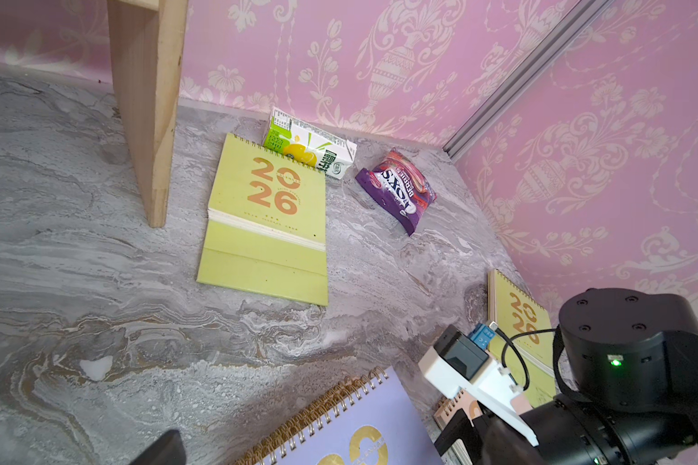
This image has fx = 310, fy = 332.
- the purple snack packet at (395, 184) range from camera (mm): 519
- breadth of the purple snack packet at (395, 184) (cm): 11
